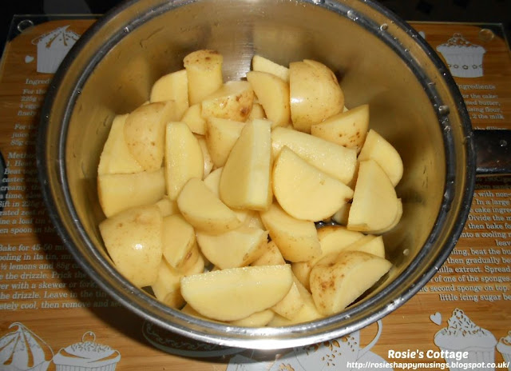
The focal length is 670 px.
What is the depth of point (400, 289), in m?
0.337
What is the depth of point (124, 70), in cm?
41.1
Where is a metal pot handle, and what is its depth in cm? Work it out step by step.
Location: (493, 152)
Opposite edges: (491, 130), (494, 174)
Apparent size = sqrt((494 - 491)^2 + (174 - 130)^2) = 44 px
Real size ≈ 2.4 cm
Depth = focal length * real size / apparent size = 670 * 2.4 / 44 = 36.5 cm
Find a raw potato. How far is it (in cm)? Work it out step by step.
Location: (236, 290)
Opposite edges: (184, 298), (292, 282)
Apparent size = sqrt((292 - 184)^2 + (298 - 282)^2) = 109 px
Real size ≈ 5.7 cm
Depth = focal length * real size / apparent size = 670 * 5.7 / 109 = 35.0 cm
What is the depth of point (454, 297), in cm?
41.5
